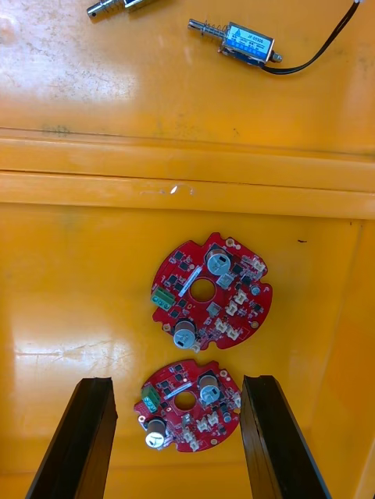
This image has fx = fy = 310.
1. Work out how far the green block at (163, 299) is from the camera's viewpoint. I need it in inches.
That's 8.8 inches.
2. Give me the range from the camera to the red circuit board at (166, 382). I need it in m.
Somewhere near 0.263 meters.
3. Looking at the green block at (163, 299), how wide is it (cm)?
Something like 1.6 centimeters.
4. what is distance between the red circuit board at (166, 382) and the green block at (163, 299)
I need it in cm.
Estimated: 8.8 centimeters.
